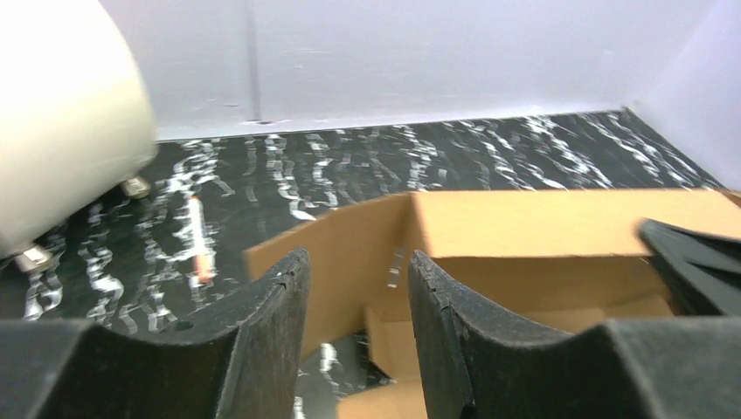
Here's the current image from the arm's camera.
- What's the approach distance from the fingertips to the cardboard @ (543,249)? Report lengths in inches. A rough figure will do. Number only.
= 2
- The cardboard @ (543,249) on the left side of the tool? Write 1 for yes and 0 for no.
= 0
